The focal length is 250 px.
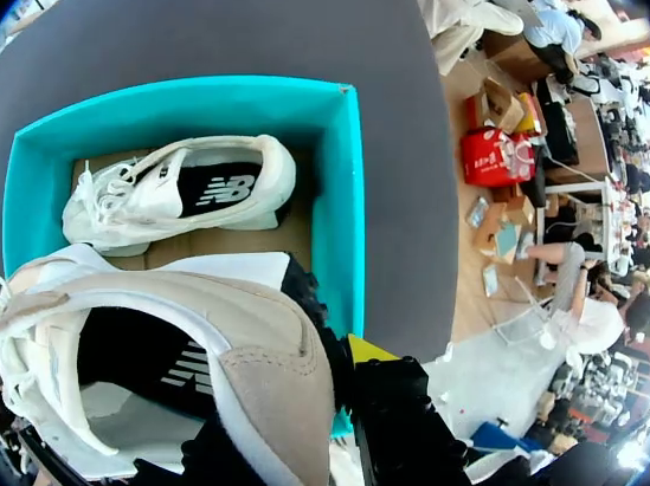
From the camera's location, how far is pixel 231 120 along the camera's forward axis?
0.670ft

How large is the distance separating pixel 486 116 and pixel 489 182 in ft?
1.31

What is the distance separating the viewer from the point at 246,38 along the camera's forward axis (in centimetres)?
26.6

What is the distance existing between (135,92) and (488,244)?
5.082ft

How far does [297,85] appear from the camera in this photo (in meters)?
0.16

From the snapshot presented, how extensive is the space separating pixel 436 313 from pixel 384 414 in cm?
34.4

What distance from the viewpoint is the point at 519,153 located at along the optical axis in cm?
104.1

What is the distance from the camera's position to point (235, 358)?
0.06 m

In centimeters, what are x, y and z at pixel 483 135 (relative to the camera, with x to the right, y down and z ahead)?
(85.1, -57.5, 105.7)

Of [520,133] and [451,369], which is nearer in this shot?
[520,133]

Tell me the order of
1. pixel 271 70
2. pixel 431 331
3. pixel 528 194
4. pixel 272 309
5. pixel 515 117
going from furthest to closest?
pixel 528 194
pixel 515 117
pixel 431 331
pixel 271 70
pixel 272 309

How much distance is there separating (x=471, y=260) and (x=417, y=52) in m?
1.29

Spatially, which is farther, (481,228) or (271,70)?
(481,228)

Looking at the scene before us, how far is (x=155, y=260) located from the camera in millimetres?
252

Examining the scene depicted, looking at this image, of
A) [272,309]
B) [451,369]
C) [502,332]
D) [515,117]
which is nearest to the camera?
[272,309]

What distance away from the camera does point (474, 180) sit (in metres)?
1.22

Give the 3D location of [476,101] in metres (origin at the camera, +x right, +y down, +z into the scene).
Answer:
(0.932, -0.869, 1.149)

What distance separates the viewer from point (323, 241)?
252 mm

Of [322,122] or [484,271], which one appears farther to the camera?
[484,271]

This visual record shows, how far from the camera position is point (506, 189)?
1.25 metres

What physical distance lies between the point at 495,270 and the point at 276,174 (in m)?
1.69

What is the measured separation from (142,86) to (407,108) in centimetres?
35.2

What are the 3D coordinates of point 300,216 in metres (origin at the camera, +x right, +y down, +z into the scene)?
(-0.029, -0.031, 0.295)
